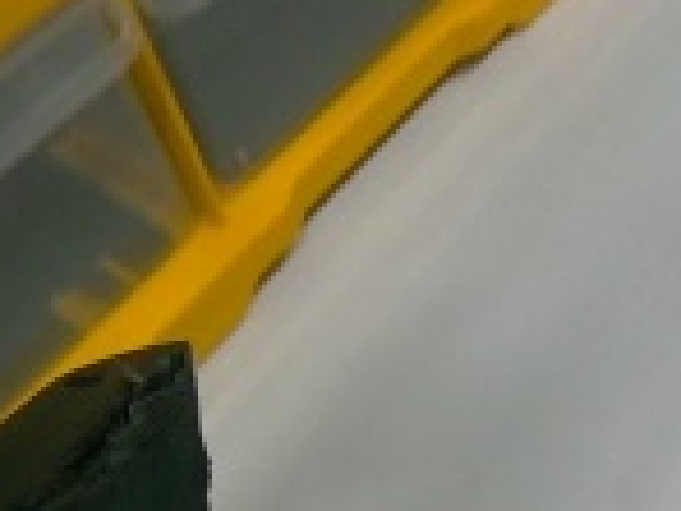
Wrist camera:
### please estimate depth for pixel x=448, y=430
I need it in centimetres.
26.1

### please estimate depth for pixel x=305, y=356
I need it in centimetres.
28.4

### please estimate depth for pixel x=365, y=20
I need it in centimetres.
30.4

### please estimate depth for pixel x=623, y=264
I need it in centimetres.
28.4

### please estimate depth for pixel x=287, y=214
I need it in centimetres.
29.1

